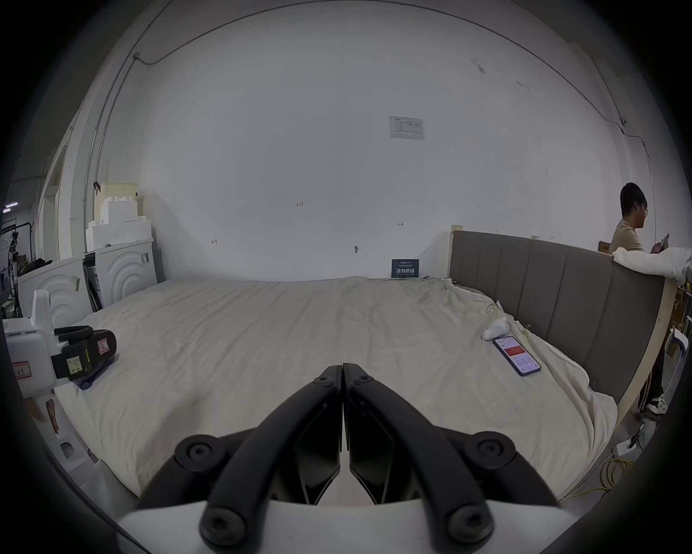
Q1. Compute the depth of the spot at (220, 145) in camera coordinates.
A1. Approx. 1060 mm

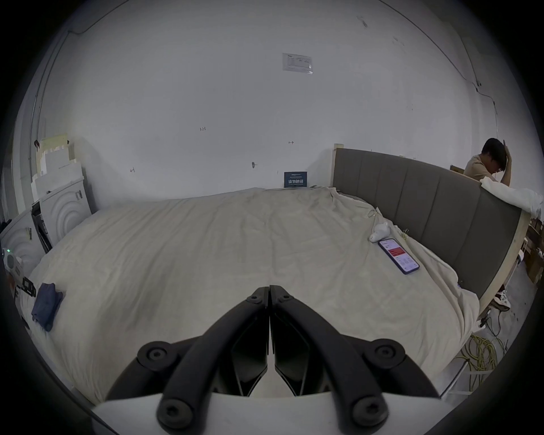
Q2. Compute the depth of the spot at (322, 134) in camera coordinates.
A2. Approx. 1052 mm

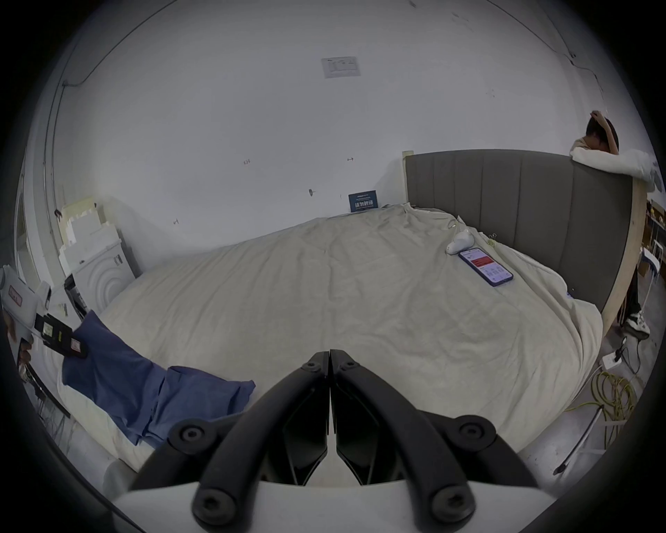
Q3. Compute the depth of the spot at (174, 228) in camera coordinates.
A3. Approx. 1096 mm

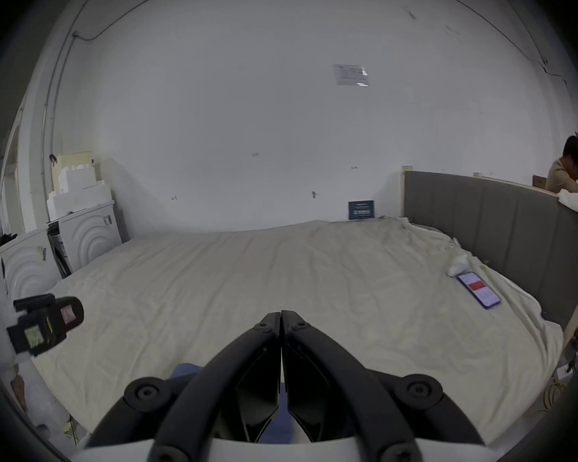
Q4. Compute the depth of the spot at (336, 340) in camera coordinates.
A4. Approx. 351 mm

